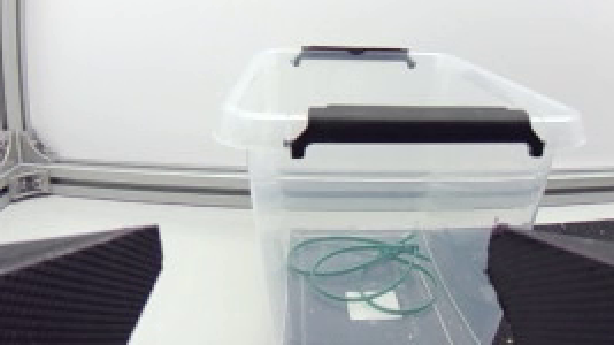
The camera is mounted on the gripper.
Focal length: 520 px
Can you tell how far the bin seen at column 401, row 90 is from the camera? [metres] 0.502 m.
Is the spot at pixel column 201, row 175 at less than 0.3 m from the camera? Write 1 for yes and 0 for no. 0
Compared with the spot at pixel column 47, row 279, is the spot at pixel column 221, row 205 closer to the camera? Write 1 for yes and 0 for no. 0
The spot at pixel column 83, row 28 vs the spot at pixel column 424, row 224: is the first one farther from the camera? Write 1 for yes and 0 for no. 1
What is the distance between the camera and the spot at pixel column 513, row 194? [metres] 0.256 m.
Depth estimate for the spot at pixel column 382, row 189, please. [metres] 0.255 m.
